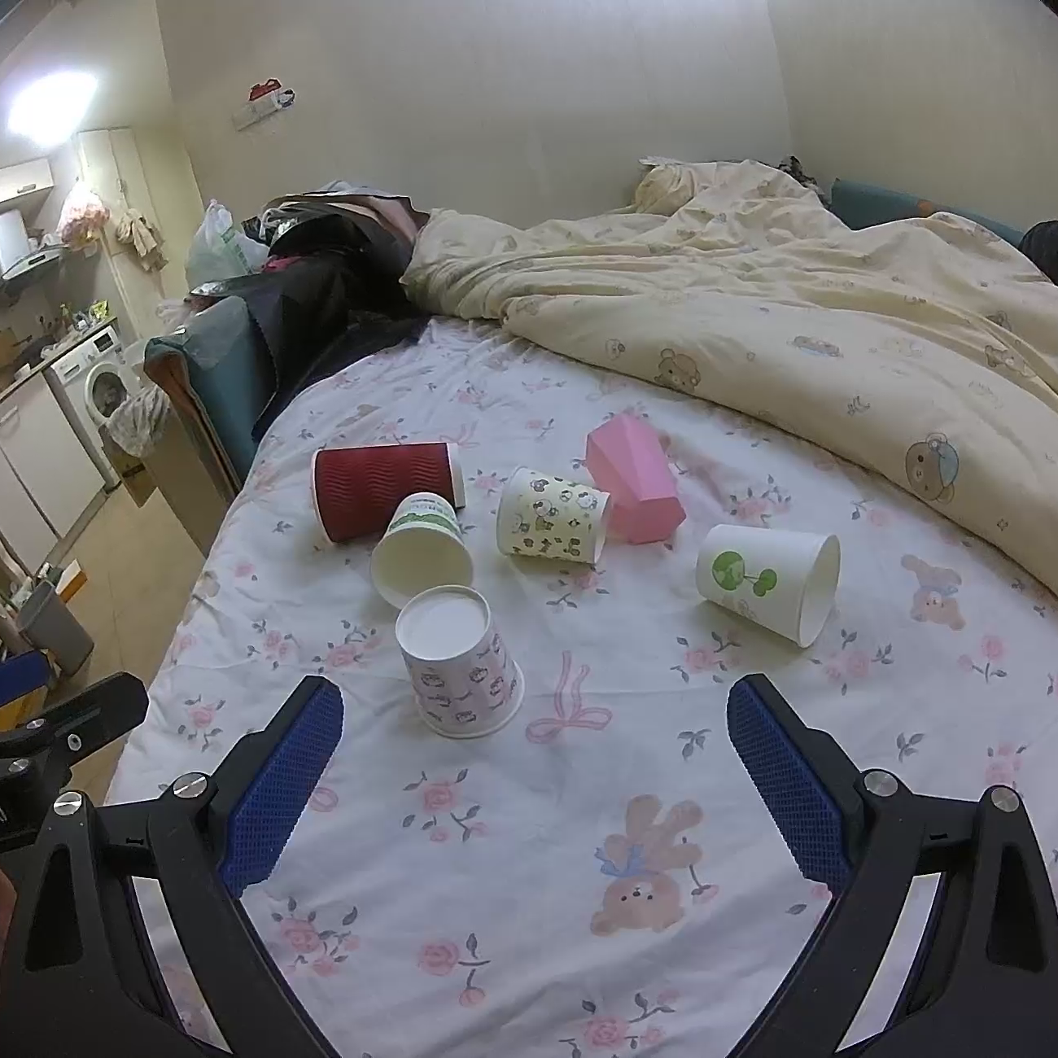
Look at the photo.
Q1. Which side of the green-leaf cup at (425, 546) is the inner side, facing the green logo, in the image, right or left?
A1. right

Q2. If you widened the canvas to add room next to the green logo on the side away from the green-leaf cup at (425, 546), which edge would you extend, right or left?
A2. right

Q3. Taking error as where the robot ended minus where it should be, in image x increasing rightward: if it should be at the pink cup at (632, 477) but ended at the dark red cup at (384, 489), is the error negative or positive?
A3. negative

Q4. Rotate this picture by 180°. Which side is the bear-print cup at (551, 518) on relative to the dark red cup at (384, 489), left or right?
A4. left

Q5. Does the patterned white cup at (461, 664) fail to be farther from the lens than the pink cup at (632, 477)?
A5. yes

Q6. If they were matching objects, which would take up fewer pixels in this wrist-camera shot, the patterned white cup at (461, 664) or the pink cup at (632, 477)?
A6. the pink cup

